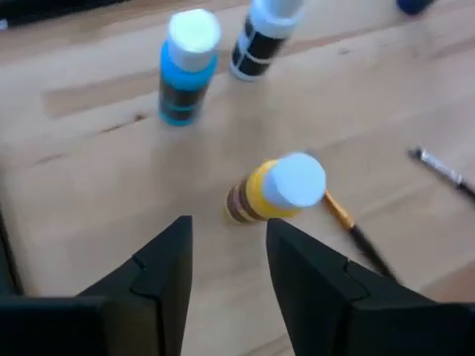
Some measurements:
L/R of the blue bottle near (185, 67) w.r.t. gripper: left
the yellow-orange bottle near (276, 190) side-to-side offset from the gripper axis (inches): right: 1.1
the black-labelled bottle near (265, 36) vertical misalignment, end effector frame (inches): up: 2.9
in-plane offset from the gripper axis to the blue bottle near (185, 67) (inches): left: 0.7 and up: 2.1
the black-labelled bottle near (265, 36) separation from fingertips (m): 0.159
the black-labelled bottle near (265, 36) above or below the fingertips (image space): above
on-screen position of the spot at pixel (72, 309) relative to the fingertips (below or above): below
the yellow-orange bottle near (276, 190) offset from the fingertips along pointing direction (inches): 1.9
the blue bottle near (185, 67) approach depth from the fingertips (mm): 91
